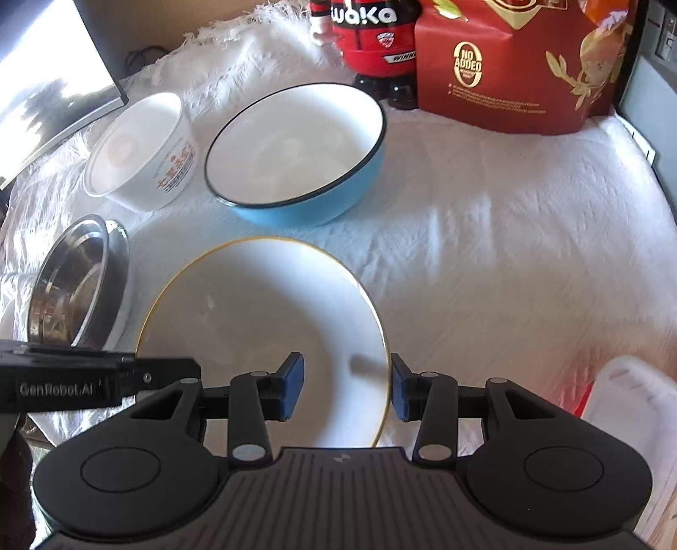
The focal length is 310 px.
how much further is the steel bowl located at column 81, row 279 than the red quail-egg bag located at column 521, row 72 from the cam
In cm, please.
8.3 cm.
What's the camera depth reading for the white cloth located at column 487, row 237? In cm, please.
22.6 cm.
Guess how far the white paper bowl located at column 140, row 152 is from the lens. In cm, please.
31.9 cm.
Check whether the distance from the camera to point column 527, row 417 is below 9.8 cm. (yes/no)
Yes.
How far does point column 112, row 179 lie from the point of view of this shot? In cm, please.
29.5 cm.
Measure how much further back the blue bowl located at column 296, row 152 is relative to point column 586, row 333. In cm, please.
8.8 cm.
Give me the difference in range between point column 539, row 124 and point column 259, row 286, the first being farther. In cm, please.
7.8 cm.
